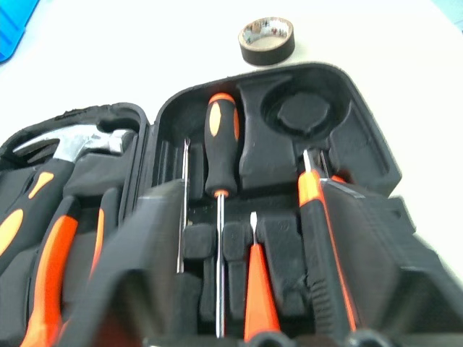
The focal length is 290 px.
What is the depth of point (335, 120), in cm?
18.4
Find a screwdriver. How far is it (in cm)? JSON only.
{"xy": [222, 126], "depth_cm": 19.5}
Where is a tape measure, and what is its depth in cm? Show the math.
Pixel: (273, 32)
Edges: (240, 45), (293, 37)
Span in the image = sqrt((293 - 240)^2 + (45 - 37)^2) = 54 px
Actual span ≈ 4.8 cm
Depth = focal length * actual span / span in the image = 290 * 4.8 / 54 = 25.8 cm
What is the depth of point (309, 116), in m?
0.190
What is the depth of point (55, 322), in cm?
15.3
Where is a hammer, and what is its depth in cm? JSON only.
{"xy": [23, 227], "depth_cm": 18.7}
